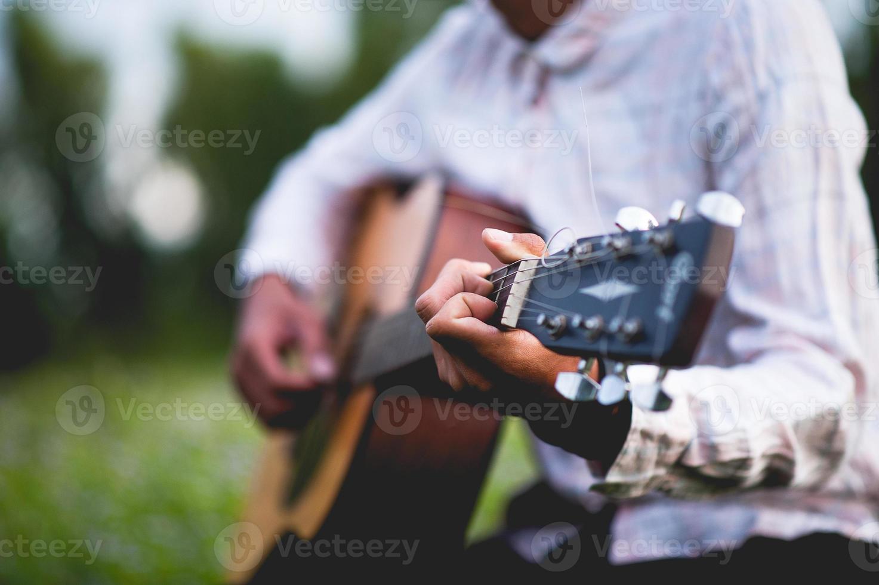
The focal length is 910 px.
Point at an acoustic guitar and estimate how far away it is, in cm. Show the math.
Pixel: (400, 388)
Edges: (228, 560), (727, 194)
Size in the image = sqrt((727 - 228)**2 + (560 - 194)**2) = 619 px
Actual size ~ 61.8 cm
Distance = focal length * actual size / size in the image = 910 * 61.8 / 619 = 90.9 cm
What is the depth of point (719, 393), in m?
0.698
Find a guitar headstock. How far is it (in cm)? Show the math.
Pixel: (628, 289)
Edges: (503, 326), (731, 251)
Size in the image = sqrt((731 - 503)**2 + (326 - 251)**2) = 240 px
Actual size ~ 14.1 cm
Distance = focal length * actual size / size in the image = 910 * 14.1 / 240 = 53.5 cm
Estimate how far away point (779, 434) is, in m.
0.695
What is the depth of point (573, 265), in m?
0.575
